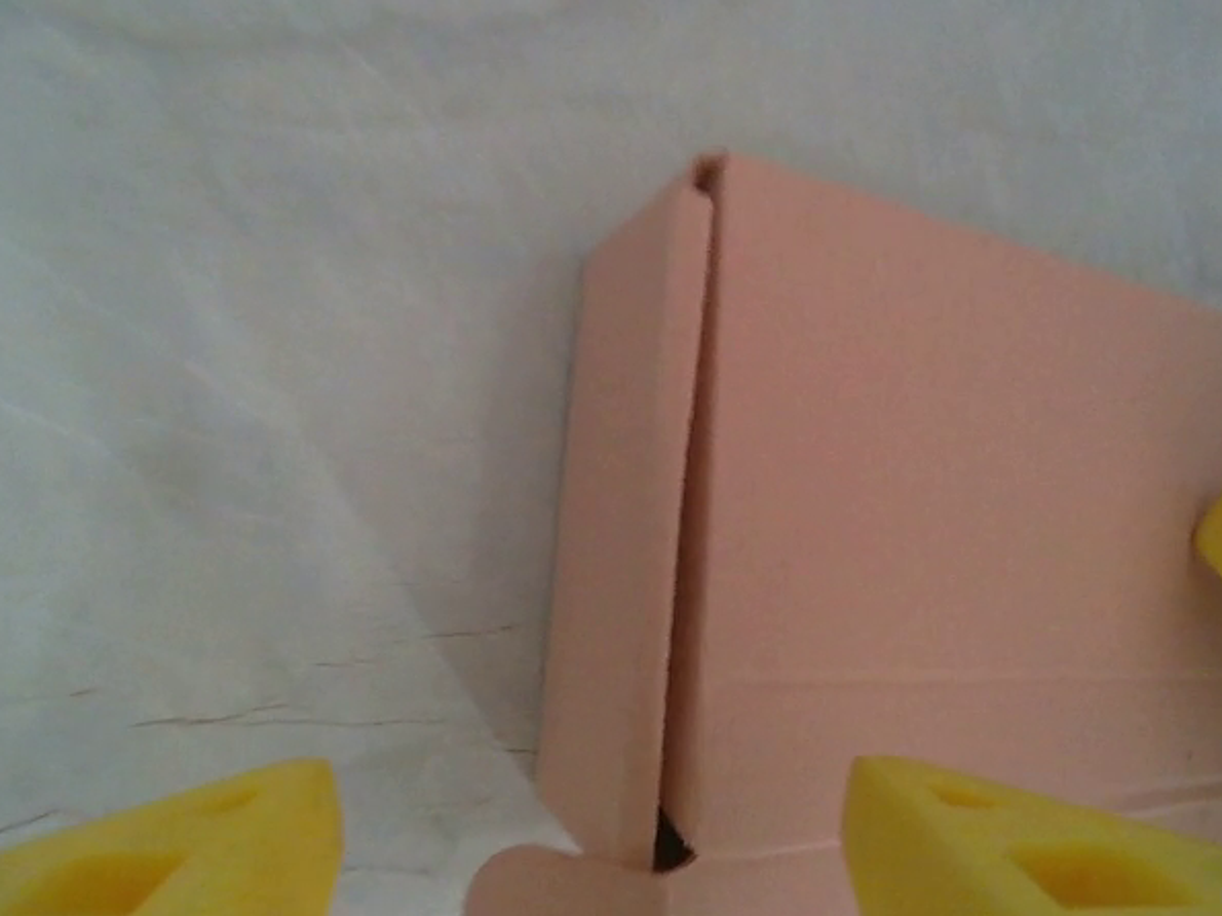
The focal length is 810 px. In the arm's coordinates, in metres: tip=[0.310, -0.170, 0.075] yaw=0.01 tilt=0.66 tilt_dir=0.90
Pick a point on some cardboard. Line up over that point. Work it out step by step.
Cardboard: at (894, 467)
Where the gripper would land: (454, 708)
Error right in the picture ≈ 0.059 m
Error up in the picture ≈ 0.040 m
Picture right, in the arm's axes = (cos(yaw), sin(yaw)) = (cos(0.01), sin(0.01)) = (1.000, 0.010)
Picture up, in the arm's axes = (-sin(yaw), cos(yaw)) = (-0.010, 1.000)
Move = error right × picture right + error up × picture up = 0.059 × (1.000, 0.010) + 0.040 × (-0.010, 1.000) = (0.059, 0.041) m
Target = tip + move = (0.310, -0.170) + (0.059, 0.041) = (0.369, -0.129) m
Length of the move = √(0.059² + 0.041²) = 0.072 m
Lined up to begin with (within 0.02 m)? 0.072 ≥ 0.02, so no
